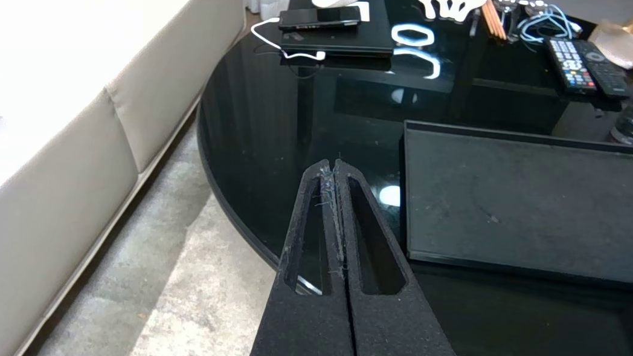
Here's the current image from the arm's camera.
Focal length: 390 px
**Question:** camera distance: the surface at (248, 87) less than the tray seen at (526, 207)? Return JSON.
**Answer:** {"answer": false}

**Question:** Which of the surface at (530, 239) and the surface at (246, 150) is the camera farther from? Return JSON.
**Answer:** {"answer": "surface at (246, 150)"}

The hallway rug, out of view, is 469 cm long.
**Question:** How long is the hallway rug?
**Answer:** The hallway rug is 469 cm long.

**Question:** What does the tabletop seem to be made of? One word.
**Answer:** Glass

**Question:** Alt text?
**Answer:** A black gripper points toward a glossy dark table with a black tray and small items, beside a pale cushioned seat.

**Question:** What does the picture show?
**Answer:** A gripper's dark jaws are held near a shiny black rounded table holding a tray, remote controls, a cable and other small items, with a cream seat to the left.

